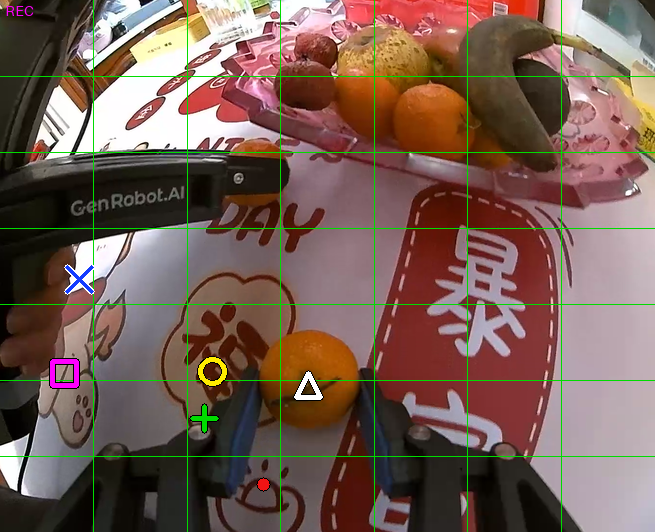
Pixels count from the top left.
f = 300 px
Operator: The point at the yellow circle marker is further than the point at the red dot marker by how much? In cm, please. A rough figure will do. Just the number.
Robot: 3
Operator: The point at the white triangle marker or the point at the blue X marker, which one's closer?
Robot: point at the white triangle marker
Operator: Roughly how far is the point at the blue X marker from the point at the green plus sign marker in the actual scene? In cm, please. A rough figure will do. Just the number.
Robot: 17
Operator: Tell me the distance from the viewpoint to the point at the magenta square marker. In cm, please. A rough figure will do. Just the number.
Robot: 14
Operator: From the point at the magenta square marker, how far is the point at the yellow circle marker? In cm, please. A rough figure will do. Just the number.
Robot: 14
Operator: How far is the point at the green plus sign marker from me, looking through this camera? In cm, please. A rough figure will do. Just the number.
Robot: 12
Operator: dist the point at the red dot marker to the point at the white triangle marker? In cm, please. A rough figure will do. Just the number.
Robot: 6
